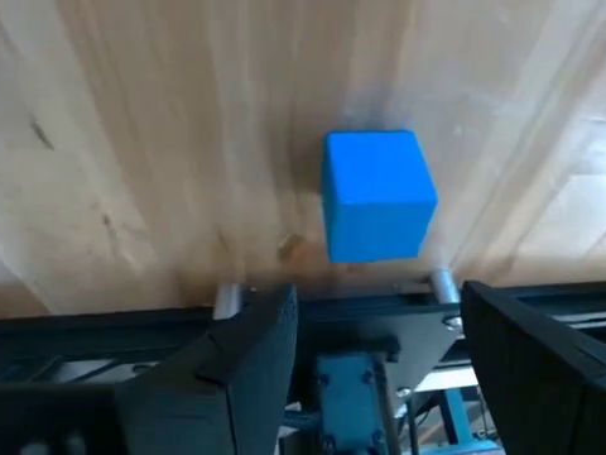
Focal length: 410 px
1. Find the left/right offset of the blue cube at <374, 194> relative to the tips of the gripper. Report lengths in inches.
left: 0.1 inches
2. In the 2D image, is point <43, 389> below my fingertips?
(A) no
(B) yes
(B) yes
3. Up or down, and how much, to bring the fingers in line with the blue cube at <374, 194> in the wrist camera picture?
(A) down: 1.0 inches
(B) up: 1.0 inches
(B) up: 1.0 inches
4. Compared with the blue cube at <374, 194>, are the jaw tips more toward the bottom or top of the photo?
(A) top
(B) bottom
(B) bottom
